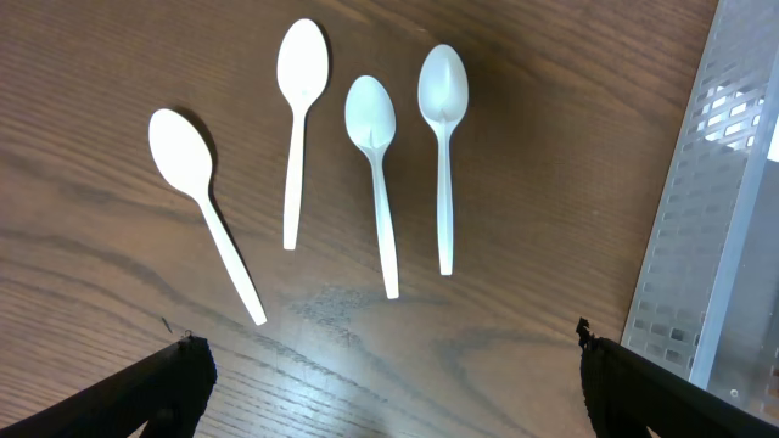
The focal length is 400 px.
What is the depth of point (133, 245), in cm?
28.6
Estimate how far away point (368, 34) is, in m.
0.303
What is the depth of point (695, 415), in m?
0.060
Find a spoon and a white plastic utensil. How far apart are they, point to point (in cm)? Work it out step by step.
Spoon: pixel (179, 150), depth ≈ 28.3 cm
White plastic utensil: pixel (442, 77), depth ≈ 29.2 cm
Offset across the image ≈ 19.8 cm
Depth offset = 29.2 - 28.3 = 0.9 cm
Distance = √(offset across the image² + depth offset²) = √(19.8² + 0.9²) = 19.8 cm
